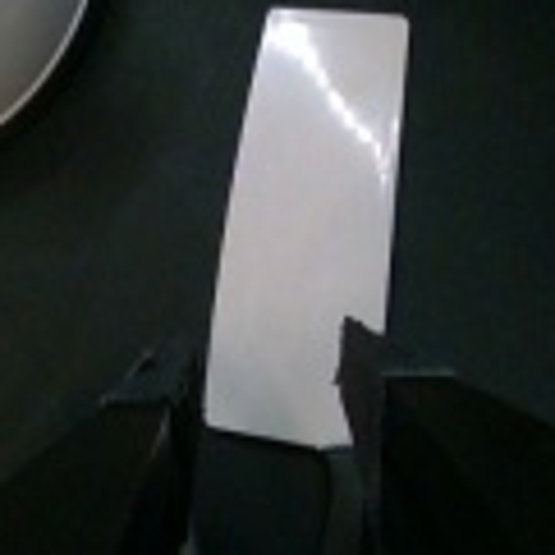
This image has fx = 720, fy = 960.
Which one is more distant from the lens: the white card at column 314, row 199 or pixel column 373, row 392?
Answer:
white card at column 314, row 199
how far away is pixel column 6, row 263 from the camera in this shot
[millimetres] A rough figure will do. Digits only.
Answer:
226
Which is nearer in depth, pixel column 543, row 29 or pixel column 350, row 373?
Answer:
pixel column 350, row 373
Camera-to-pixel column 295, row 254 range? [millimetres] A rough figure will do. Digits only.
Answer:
218
